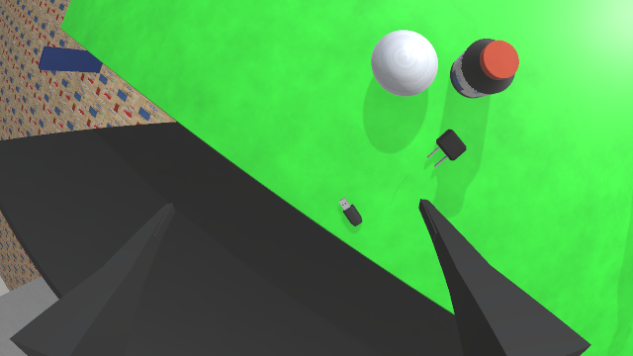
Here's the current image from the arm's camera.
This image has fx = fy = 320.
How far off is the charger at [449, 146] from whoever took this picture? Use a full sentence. From the lens, the charger at [449, 146] is about 0.309 m away.
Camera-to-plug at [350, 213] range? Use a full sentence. The picture puts the plug at [350, 213] at a depth of 0.355 m.
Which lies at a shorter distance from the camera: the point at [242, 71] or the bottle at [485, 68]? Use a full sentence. Comparing the point at [242, 71] with the bottle at [485, 68], the nearer to the camera is the bottle at [485, 68].
